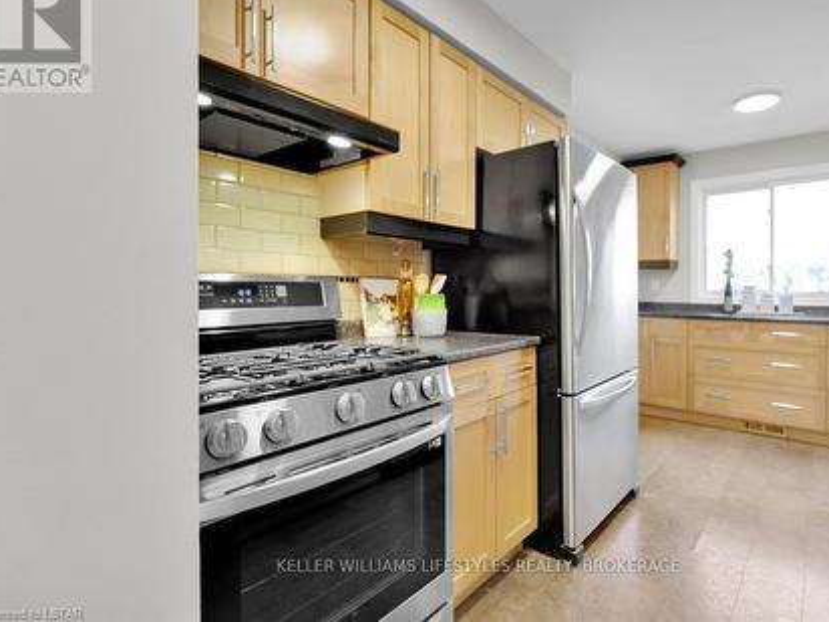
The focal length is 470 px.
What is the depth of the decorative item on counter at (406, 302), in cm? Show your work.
Opposite edges: (406, 260), (404, 337)
Real span: about 34.9 cm
Span in the image = sqrt((406 - 404)^2 + (337 - 260)^2) = 77 px
Depth = focal length * real span / span in the image = 470 * 34.9 / 77 = 213.0 cm
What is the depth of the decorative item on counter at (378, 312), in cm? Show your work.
Opposite edges: (378, 277), (379, 339)
Real span: about 26.8 cm
Span in the image = sqrt((379 - 378)^2 + (339 - 277)^2) = 62 px
Depth = focal length * real span / span in the image = 470 * 26.8 / 62 = 203.2 cm
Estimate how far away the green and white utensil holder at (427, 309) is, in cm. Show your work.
Opposite edges: (436, 274), (435, 337)
Real span: about 27.7 cm
Span in the image = sqrt((436 - 435)^2 + (337 - 274)^2) = 63 px
Depth = focal length * real span / span in the image = 470 * 27.7 / 63 = 206.7 cm
